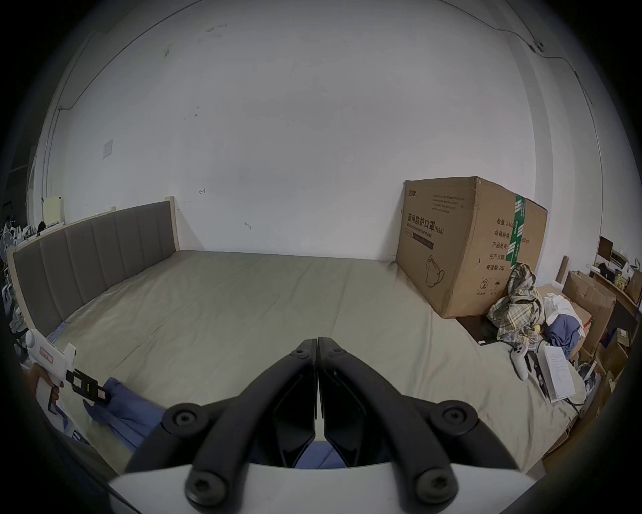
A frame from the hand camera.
how far between the spot at [311, 208] and the spot at [272, 342]
Report lengths in cm. Round it.
Approximately 79 cm.
From this vantage point, how far off is the spot at [311, 208] (cm)? Round it.
Approximately 106 cm.
Does the spot at [272, 342] sit beyond the 70 cm mark from the camera?
Nope.
Which has the larger depth value, the spot at [424, 314] or the spot at [245, 252]?
The spot at [245, 252].
What depth does the camera see the spot at [202, 208] at (cm)? Round it.
Approximately 106 cm.
